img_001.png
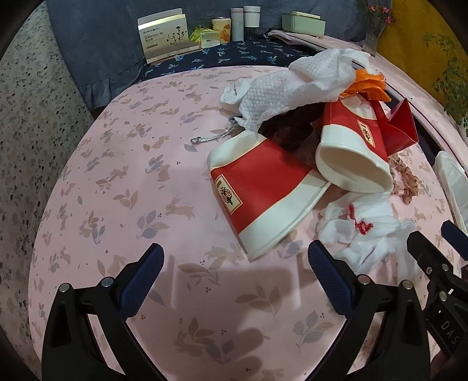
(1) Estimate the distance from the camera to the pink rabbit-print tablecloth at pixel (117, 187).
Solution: About 17.7 cm
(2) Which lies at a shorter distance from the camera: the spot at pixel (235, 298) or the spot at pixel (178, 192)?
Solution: The spot at pixel (235, 298)
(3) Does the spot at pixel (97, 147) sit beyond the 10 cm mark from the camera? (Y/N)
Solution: Y
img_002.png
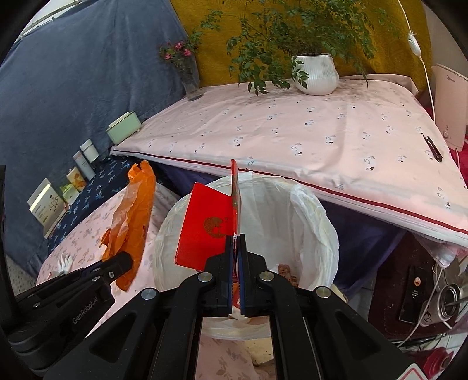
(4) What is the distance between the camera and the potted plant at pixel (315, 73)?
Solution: About 41.0 cm
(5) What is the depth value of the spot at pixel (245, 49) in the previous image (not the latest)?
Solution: About 54.7 cm
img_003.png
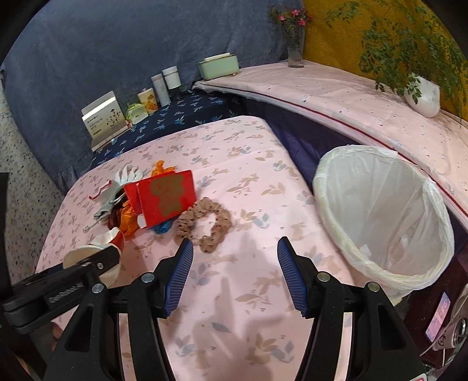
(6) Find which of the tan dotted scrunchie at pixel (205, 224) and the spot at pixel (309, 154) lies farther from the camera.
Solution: The spot at pixel (309, 154)
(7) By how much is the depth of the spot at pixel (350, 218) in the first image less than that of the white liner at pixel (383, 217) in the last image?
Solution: 17.7 cm
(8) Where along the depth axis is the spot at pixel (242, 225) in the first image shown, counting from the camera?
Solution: About 12.2 cm
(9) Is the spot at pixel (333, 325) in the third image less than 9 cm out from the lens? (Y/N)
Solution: Y
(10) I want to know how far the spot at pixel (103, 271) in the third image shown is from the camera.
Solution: About 11.4 cm
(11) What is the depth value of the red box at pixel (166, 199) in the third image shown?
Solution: About 22.2 cm
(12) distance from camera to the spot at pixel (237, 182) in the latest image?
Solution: About 28.1 cm
